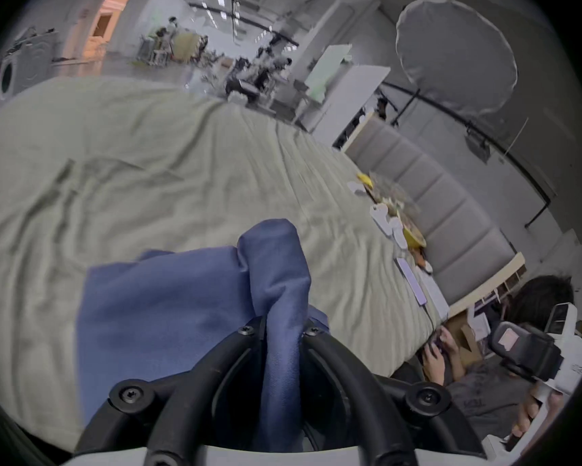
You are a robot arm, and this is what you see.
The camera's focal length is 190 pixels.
What depth does the camera see the surface at (201, 224) at?
9.4 in

What depth does the camera see the surface at (264, 397) at?
2.7 in

What depth does the camera see the surface at (263, 92) at?
135.0 in

What depth does the camera see the surface at (164, 353) at?
4.3 in

What depth does the camera see the surface at (129, 319) at?
4.3 in

What depth does the camera see the surface at (180, 221) at?
8.8 in

Estimate how far from the lens the surface at (119, 181) is.
7.7 in

